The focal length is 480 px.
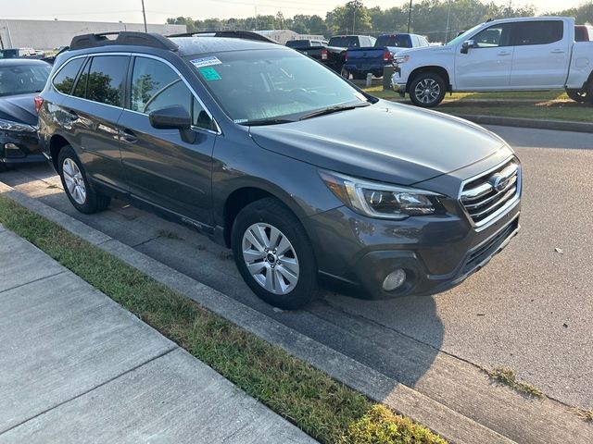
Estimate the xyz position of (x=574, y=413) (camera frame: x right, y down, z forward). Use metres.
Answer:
(1.41, 0.97, 2.44)

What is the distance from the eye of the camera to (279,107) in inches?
145

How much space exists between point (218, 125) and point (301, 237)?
106cm

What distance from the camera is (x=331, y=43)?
22.2 metres

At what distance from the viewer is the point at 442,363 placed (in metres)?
2.85

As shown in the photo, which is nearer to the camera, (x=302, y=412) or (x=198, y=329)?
(x=302, y=412)

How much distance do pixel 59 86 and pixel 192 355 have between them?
3.94 metres

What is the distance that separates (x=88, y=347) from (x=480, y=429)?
2273 millimetres

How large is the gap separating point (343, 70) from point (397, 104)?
1489cm

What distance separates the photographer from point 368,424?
2289 mm

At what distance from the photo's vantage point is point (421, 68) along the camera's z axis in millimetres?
11477

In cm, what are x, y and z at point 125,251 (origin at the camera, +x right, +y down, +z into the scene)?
(-151, 26, 423)

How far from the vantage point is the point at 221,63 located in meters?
3.84

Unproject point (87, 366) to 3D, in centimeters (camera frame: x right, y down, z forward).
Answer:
(-121, 84, 279)

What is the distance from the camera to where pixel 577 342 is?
297 centimetres

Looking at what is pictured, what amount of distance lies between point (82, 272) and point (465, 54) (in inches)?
395

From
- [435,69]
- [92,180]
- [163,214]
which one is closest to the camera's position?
[163,214]

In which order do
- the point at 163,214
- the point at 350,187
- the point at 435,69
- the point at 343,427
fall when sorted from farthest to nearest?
1. the point at 435,69
2. the point at 163,214
3. the point at 350,187
4. the point at 343,427

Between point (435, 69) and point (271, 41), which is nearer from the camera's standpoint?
point (271, 41)

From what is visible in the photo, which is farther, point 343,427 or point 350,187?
point 350,187

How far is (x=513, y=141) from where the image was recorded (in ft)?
27.0

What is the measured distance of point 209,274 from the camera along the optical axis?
404 cm

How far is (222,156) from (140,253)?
141 centimetres
